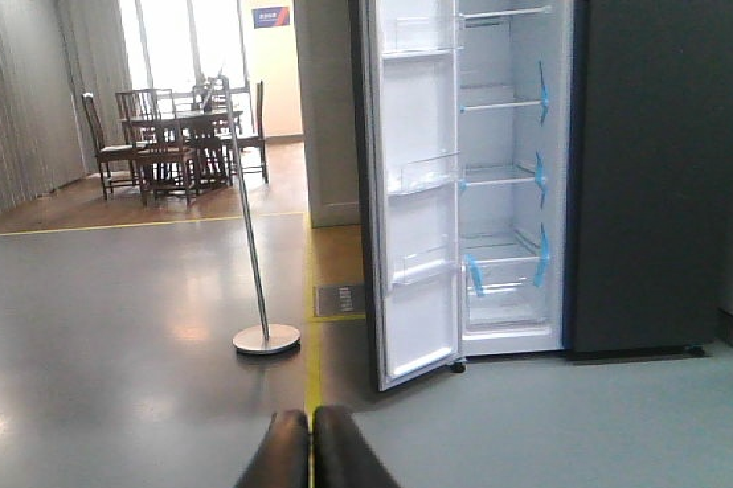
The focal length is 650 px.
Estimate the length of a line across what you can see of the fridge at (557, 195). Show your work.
Real span ≈ 116.3 cm
Edge pixels: (360, 195), (724, 195)
Span in pixels = 724 - 360 = 364 px
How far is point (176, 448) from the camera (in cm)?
192.6
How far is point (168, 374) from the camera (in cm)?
244.2
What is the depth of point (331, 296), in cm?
315.3
